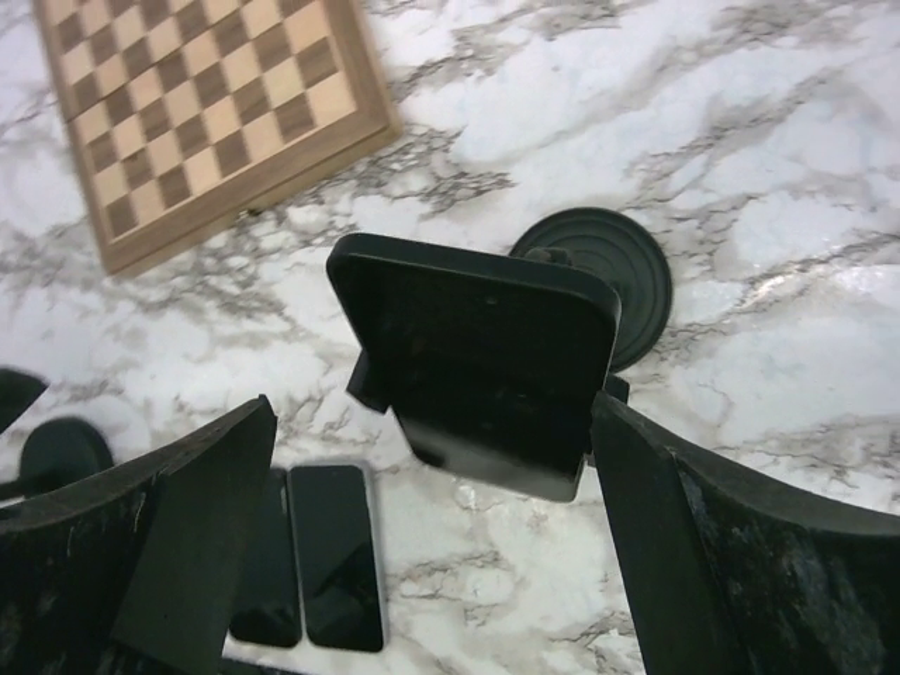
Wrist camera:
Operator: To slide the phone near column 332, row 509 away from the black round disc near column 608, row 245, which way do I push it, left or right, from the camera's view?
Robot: Left
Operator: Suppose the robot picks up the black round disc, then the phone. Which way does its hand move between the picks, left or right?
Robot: Left
